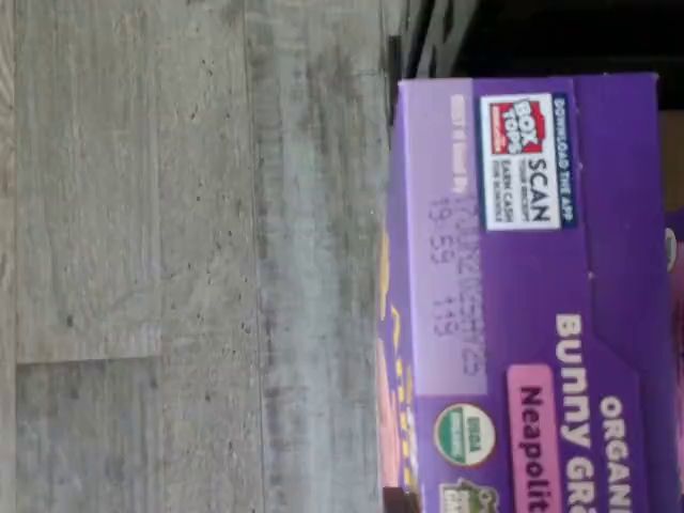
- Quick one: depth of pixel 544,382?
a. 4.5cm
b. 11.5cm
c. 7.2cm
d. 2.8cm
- b
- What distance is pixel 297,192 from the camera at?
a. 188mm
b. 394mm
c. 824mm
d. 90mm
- b
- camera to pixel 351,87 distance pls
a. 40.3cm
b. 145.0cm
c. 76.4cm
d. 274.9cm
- a
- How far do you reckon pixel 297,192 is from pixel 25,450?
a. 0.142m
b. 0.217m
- b
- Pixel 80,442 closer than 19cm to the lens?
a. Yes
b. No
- b
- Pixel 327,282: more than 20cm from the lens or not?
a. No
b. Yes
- b
